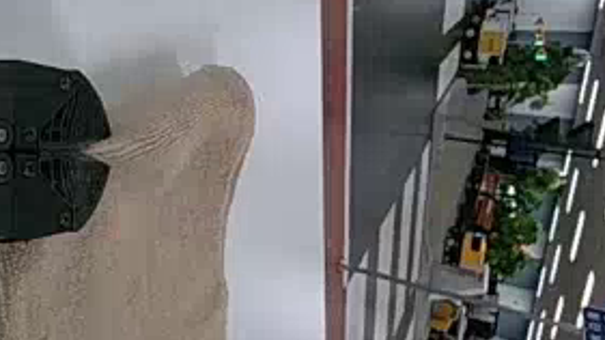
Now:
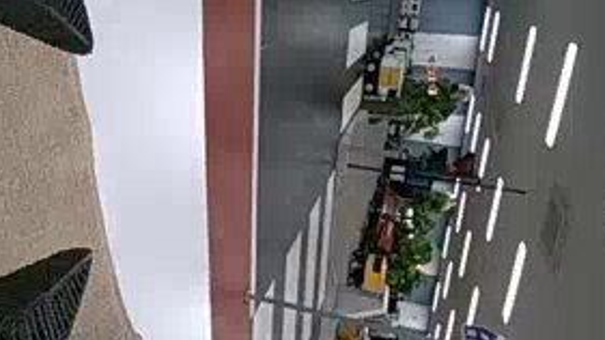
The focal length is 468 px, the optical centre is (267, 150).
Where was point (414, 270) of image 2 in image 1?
[517, 250]
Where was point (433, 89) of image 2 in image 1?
[542, 53]
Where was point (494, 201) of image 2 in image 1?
out of view
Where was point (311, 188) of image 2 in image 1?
[405, 158]
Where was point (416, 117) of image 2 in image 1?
[521, 85]
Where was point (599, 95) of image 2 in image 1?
out of view
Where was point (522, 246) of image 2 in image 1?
out of view
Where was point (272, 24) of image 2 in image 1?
out of view
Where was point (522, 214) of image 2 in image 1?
out of view
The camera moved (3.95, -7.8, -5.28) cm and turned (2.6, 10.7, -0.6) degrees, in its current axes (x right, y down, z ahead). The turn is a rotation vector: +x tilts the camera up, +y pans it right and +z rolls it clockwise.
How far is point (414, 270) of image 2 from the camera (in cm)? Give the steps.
Same point in image 1: (517, 250)
Lens distortion: small
Corrected for the turn = (517, 250) rotated by (-2.6, -10.7, 0.6) degrees = (415, 266)
Parallax in y = 266 - 270 = -4 px, too small to triangulate
Depth by eye ~ 1061.2 cm
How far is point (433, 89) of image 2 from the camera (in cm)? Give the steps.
Same point in image 1: (542, 53)
Lens distortion: small
Corrected for the turn = (542, 53) rotated by (-2.6, -10.7, 0.6) degrees = (434, 84)
Parallax in y = 84 - 89 = -5 px, too small to triangulate
Depth by eye ~ 902.4 cm
